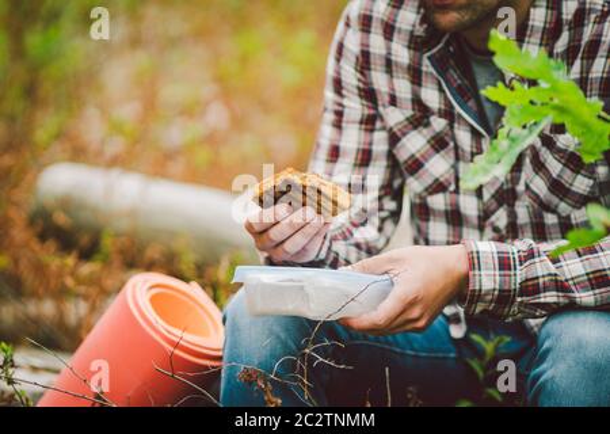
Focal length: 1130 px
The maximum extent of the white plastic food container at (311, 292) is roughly 0.17 m.
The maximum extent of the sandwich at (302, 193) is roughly 0.11 m.
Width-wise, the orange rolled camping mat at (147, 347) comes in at 0.16 m.
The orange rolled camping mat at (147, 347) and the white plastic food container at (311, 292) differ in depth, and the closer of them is the white plastic food container.
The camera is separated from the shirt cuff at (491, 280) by 1.29 m.
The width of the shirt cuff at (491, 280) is 0.06 m.
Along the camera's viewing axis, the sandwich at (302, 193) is 1.32 m out.
